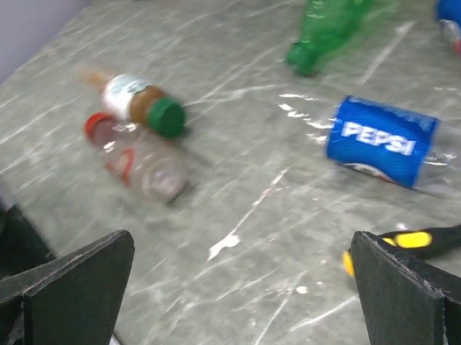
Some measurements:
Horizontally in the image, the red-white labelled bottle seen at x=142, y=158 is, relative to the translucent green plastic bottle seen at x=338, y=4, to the left.
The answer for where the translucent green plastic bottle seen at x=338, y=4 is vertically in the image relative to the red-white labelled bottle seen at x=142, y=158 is up.
